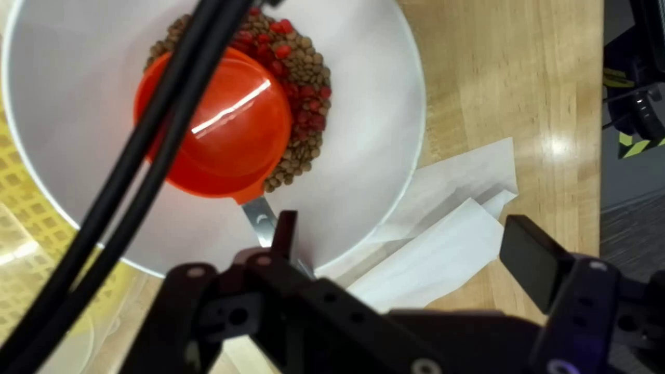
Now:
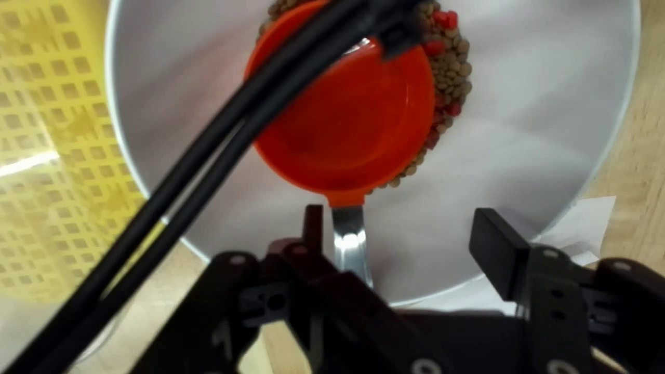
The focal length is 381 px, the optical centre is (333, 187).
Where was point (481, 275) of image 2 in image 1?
[376, 229]
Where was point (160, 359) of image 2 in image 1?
on the gripper
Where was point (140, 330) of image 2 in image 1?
hidden
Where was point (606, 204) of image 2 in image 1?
[505, 147]
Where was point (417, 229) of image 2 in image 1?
[325, 204]
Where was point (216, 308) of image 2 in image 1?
on the gripper
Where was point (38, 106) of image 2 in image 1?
out of view
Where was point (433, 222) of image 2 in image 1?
[337, 195]
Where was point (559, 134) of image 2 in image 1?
[407, 99]
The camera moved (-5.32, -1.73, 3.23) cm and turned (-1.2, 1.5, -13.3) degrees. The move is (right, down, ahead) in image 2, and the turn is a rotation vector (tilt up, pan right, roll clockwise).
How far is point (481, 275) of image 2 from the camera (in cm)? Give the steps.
In image 1: (376, 229)
Lens distortion: small
With the camera's turn undone = (376, 229) rotated by (1.2, -1.5, 13.3) degrees = (356, 228)
Disparity in x = 356 − 481 = -125 px
Pixels from centre = 356 − 333 = 23 px
Depth = (focal length × move right − pixels from centre × move ahead) / disparity = (381 × (-5.32) − 23 × 3.23) / (-125) = (-2026.92 − 74.29) / (-125) = -2101.21 / (-125) = 16.8 cm
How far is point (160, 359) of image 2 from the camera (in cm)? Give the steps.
In image 1: it moves with the camera, so can't triangulate
Depth ≈ 7.8 cm
